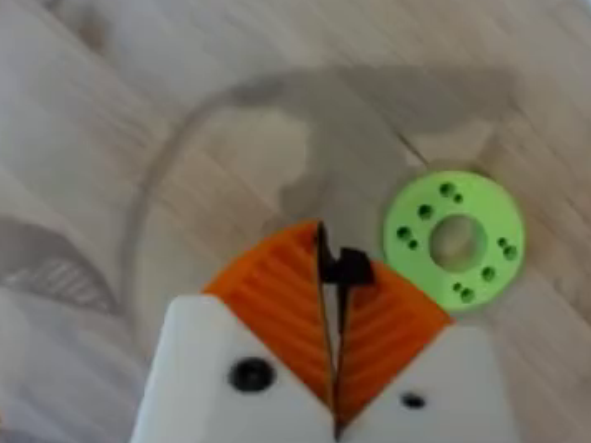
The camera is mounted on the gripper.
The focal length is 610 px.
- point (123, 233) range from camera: 15.2 in
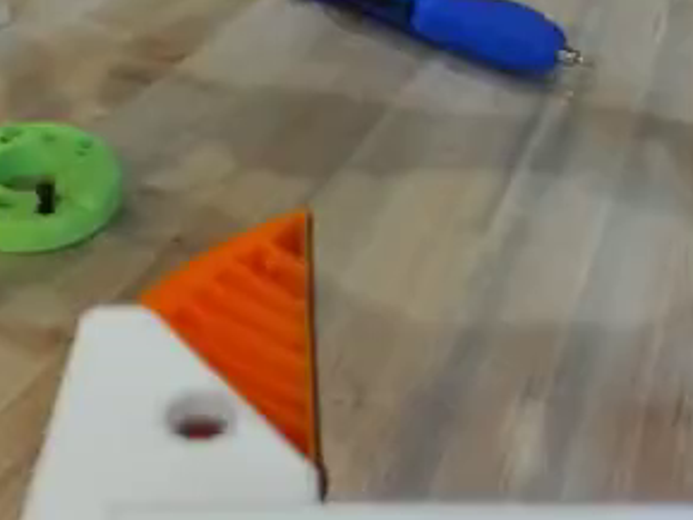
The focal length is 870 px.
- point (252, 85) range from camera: 21.6 in
